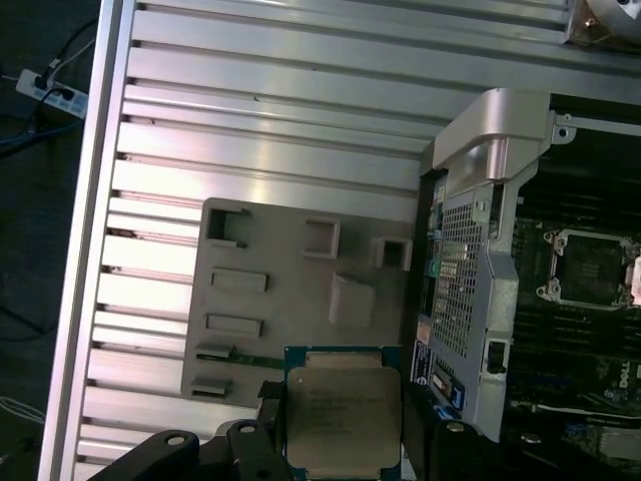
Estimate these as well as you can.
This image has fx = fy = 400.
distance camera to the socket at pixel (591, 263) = 39.4 centimeters
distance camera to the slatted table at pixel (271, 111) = 41.2 centimeters
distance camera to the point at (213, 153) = 41.1 centimeters
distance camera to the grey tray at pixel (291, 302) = 40.2 centimeters
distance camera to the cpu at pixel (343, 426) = 14.2 centimeters
